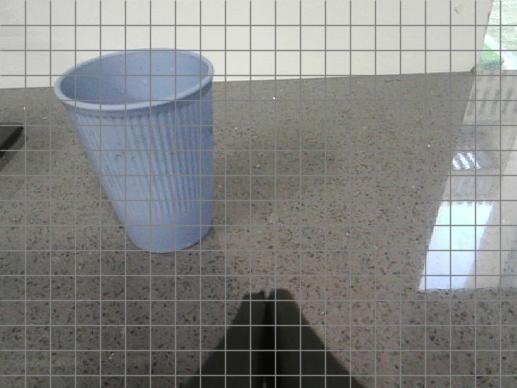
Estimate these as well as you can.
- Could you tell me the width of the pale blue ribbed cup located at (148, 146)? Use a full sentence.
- Measured across, the pale blue ribbed cup located at (148, 146) comes to 7.1 centimeters.
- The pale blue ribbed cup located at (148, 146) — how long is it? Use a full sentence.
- The longest side of the pale blue ribbed cup located at (148, 146) is approximately 12.0 centimeters.
